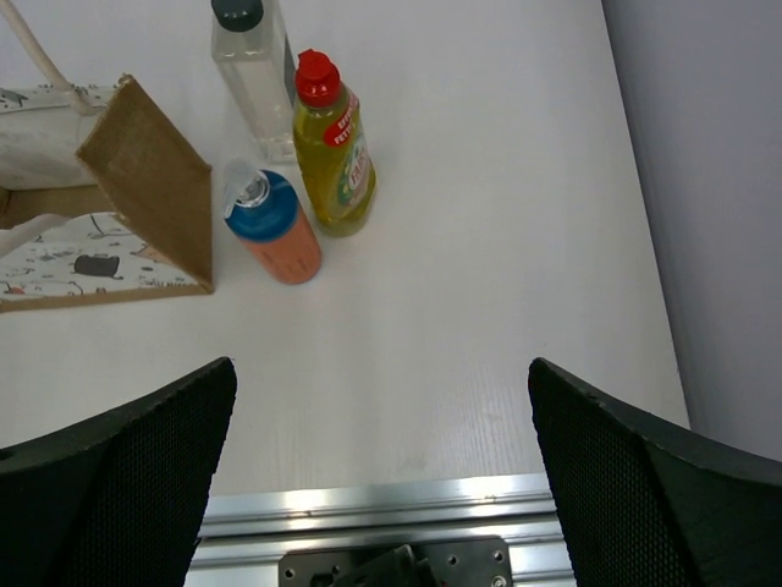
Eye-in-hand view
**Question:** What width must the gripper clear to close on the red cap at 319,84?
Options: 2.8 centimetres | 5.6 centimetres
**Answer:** 2.8 centimetres

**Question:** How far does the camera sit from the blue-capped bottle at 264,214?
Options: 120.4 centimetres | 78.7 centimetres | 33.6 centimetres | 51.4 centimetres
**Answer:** 33.6 centimetres

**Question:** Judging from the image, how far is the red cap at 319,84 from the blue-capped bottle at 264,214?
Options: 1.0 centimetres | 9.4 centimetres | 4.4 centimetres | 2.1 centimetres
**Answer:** 9.4 centimetres

